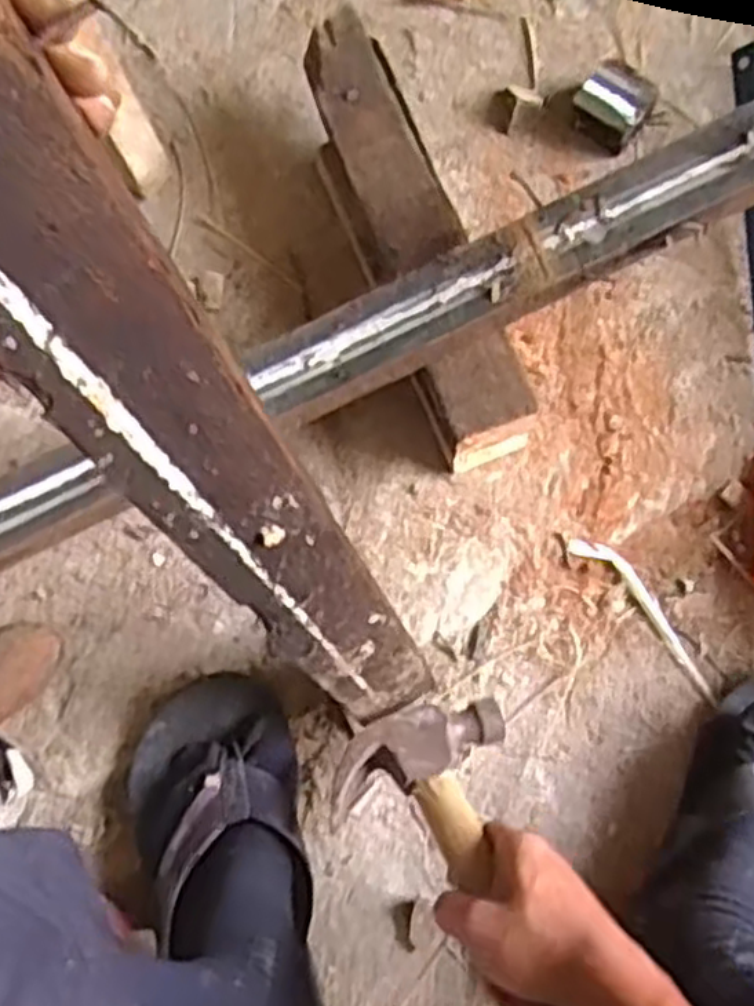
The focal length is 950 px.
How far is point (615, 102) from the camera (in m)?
0.713
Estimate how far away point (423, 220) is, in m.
0.647
